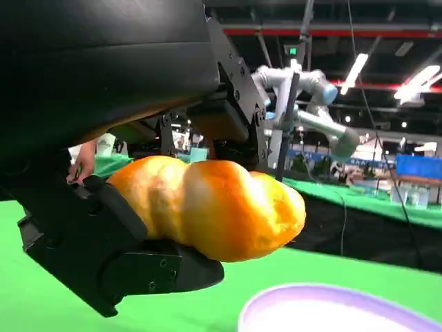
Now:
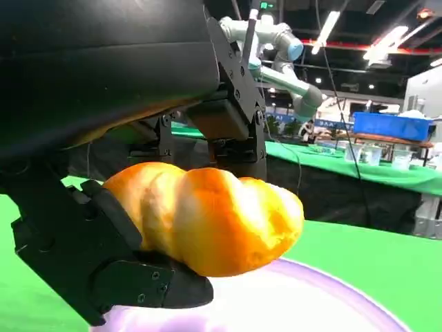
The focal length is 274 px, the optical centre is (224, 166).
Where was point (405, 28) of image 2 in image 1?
[437, 67]
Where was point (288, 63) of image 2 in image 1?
[323, 106]
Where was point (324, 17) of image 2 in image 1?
[352, 60]
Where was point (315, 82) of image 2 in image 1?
[345, 121]
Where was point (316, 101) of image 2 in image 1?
[353, 143]
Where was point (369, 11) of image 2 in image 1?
[397, 53]
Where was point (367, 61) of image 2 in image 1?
[399, 100]
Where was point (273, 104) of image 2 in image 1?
[301, 142]
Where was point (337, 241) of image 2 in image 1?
[401, 284]
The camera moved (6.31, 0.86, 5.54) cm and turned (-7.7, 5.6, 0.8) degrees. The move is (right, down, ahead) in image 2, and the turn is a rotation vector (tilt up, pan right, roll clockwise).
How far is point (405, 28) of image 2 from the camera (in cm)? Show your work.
In image 1: (437, 67)
Lens distortion: small
With the camera's turn undone = (437, 67) rotated by (7.7, -5.6, -0.8) degrees = (406, 29)
Shift in x = 406 - 405 = 1 px, too small to triangulate
Depth by eye ≈ 503.6 cm
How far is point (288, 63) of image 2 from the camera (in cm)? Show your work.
In image 1: (323, 106)
Lens distortion: small
With the camera's turn undone = (323, 106) rotated by (7.7, -5.6, -0.8) degrees = (296, 67)
Shift in x = 296 - 288 = 8 px, too small to triangulate
Depth by eye ≈ 171.1 cm
